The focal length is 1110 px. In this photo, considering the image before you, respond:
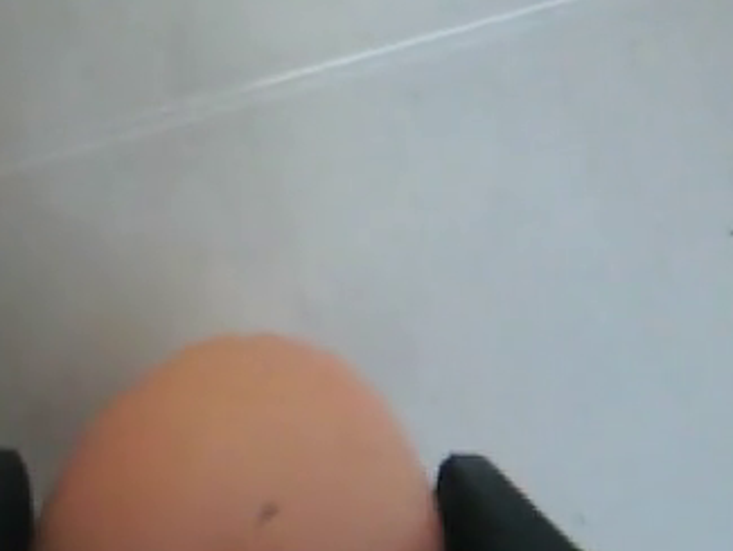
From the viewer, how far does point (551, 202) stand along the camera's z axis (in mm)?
145

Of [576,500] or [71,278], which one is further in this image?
[576,500]

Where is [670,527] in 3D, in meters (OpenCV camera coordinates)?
(0.041, 0.035, 0.162)

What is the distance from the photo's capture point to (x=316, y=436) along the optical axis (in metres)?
0.10

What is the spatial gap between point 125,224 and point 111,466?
0.04 meters

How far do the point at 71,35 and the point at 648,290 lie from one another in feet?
0.27

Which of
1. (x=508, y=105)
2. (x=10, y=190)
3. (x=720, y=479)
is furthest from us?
(x=720, y=479)

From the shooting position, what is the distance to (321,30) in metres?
0.13

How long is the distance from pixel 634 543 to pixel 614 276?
3.8cm

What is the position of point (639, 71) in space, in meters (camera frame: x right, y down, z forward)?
(0.035, -0.026, 0.147)

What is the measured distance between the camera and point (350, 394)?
0.11 metres

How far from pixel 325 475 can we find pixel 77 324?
0.04 m

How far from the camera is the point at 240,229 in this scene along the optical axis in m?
0.13

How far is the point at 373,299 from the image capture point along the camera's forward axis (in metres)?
0.14

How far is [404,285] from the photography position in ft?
0.46

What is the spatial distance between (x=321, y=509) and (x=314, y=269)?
0.04 metres

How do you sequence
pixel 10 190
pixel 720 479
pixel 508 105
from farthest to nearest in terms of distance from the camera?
pixel 720 479 → pixel 508 105 → pixel 10 190

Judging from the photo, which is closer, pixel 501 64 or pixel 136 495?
pixel 136 495

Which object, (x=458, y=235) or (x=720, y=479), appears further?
(x=720, y=479)

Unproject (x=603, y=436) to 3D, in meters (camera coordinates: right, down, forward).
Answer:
(0.031, 0.021, 0.155)

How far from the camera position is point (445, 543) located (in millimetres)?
109

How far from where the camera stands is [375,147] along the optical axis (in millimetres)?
134
